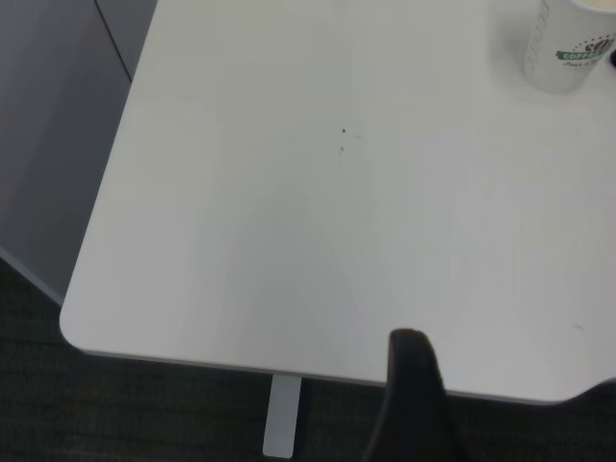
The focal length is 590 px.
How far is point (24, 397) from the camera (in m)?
1.348
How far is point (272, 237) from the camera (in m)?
0.540
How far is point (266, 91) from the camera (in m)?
0.613
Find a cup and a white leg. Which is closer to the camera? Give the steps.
Cup: pixel (574, 33), depth ≈ 50.8 cm
White leg: pixel (279, 438), depth ≈ 127.2 cm
Comparison: 50.8 < 127.2
Closer: cup
